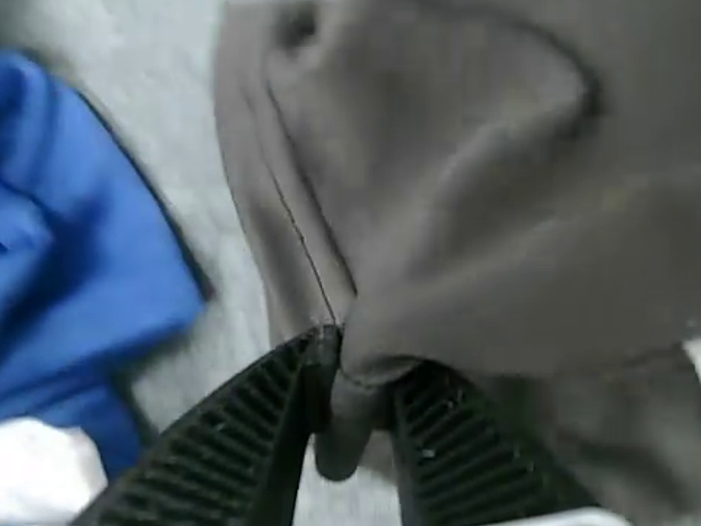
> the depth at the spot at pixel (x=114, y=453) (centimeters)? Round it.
18 cm
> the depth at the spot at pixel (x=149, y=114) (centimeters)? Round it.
19 cm
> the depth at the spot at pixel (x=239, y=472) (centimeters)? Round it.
9 cm
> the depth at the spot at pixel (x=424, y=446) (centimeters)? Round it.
10 cm
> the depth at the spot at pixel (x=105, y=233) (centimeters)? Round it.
19 cm
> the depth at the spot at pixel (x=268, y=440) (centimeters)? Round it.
10 cm
